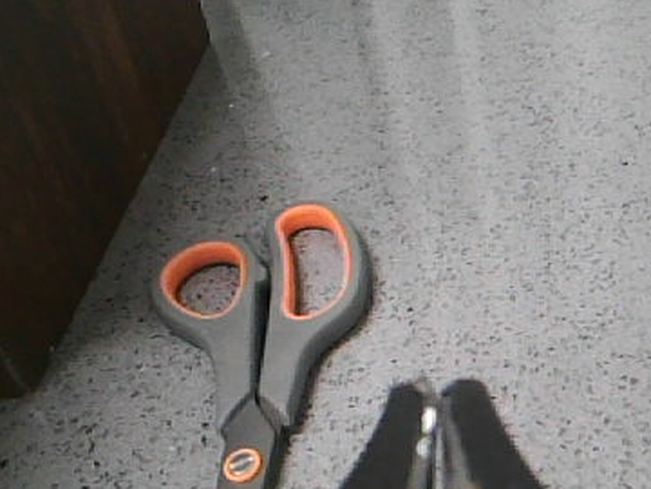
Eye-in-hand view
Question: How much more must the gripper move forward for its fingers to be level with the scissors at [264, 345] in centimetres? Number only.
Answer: 16.2

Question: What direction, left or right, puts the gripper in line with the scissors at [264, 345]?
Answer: left

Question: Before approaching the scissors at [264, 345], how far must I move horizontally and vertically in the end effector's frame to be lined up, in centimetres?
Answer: left: 5.6, down: 7.7

